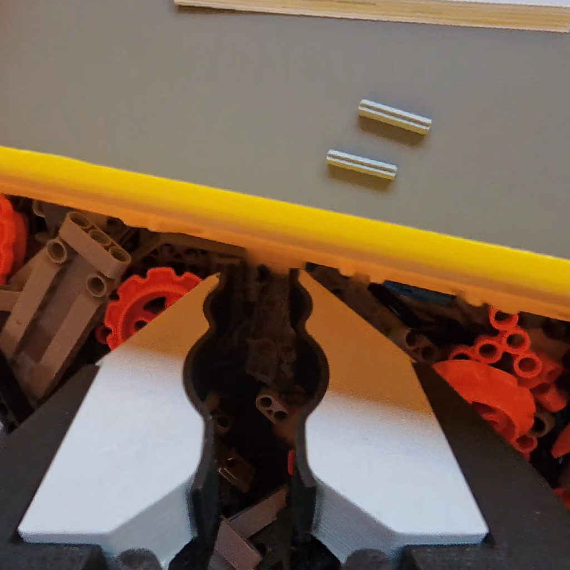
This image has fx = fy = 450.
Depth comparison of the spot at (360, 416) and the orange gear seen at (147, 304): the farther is the orange gear seen at (147, 304).
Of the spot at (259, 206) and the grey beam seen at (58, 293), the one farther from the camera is the grey beam seen at (58, 293).
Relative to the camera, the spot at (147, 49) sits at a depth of 16.6 centimeters.
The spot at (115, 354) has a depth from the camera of 9.5 centimeters.
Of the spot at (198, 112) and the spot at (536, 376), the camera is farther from the spot at (198, 112).
